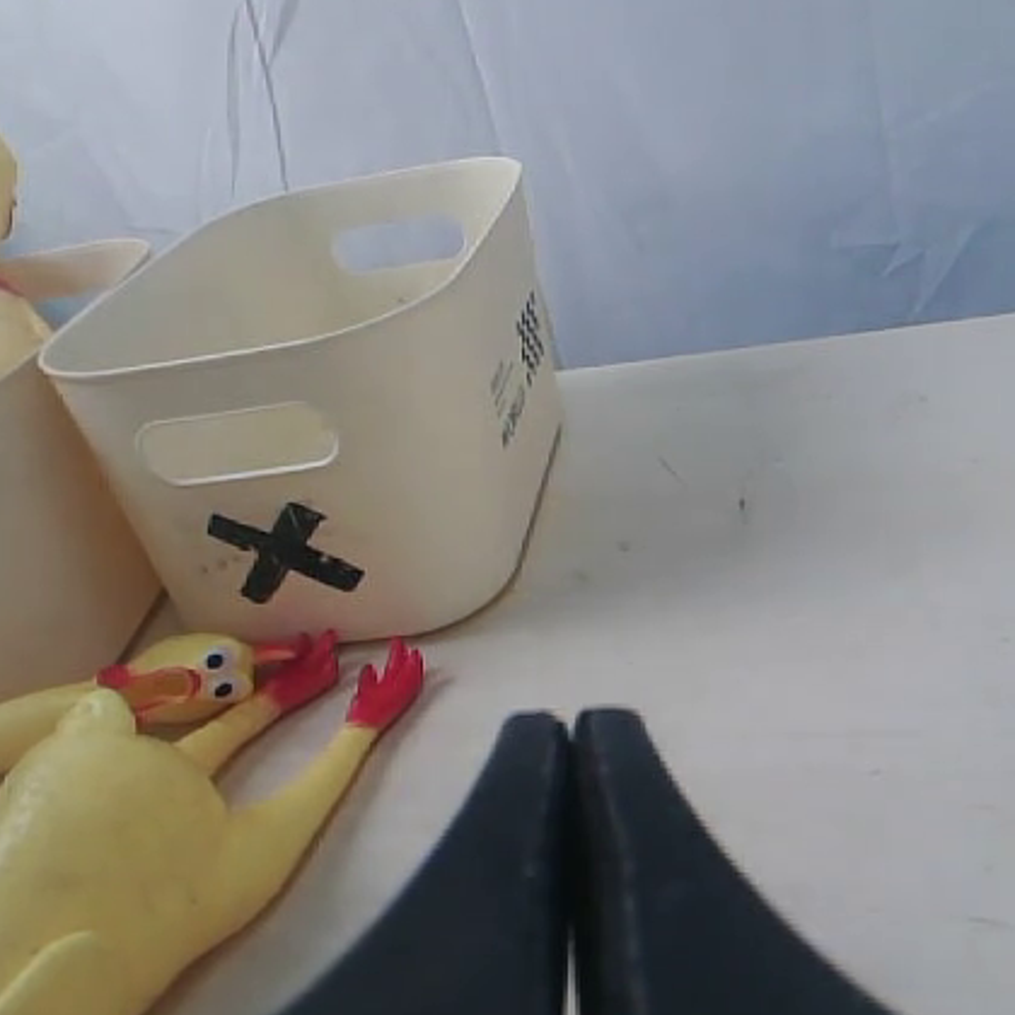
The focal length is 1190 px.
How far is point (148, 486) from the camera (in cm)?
46.6
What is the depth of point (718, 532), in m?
0.522
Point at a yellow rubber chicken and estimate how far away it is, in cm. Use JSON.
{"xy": [117, 868], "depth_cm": 33.7}
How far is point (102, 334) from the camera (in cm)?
51.2
